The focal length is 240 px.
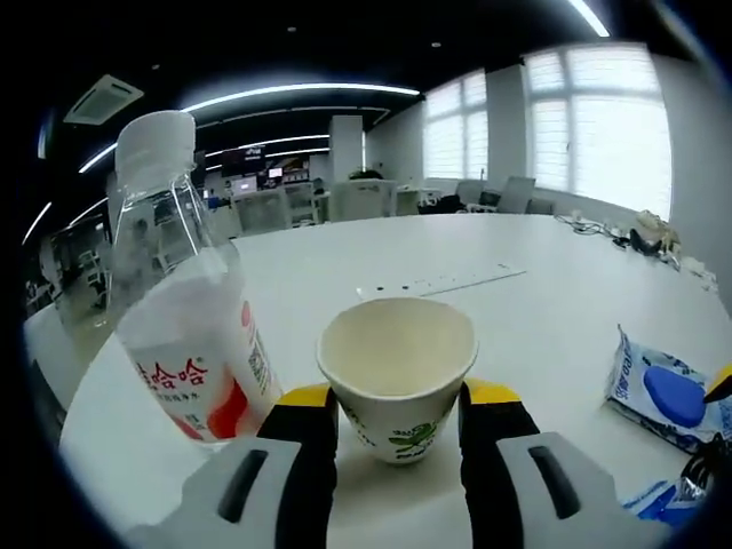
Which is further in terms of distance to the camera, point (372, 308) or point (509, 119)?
point (509, 119)

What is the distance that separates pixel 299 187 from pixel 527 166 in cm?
268.2

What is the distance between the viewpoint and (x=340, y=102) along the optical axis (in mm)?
3938

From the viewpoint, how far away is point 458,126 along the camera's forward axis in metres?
3.13

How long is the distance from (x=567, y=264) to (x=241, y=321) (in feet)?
1.83

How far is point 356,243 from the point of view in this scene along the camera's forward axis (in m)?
0.56

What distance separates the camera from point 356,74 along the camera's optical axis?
2903mm

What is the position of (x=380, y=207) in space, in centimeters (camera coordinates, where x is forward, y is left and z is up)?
(183.9, 8.4, 58.4)

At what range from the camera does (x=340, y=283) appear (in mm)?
352

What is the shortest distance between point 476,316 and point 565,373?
12.2cm

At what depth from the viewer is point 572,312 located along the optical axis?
0.832ft

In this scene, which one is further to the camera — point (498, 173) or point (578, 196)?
point (498, 173)

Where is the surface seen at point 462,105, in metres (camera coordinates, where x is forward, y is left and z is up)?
(2.887, -1.101, 2.713)

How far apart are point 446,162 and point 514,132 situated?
4.949ft

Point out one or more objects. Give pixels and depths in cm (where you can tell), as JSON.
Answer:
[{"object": "paper cup", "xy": [397, 372], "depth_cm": 12.9}, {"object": "bottle", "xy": [183, 332]}]

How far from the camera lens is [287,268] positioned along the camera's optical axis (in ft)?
1.36

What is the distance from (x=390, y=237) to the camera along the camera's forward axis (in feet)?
1.96

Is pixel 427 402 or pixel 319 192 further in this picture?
pixel 319 192
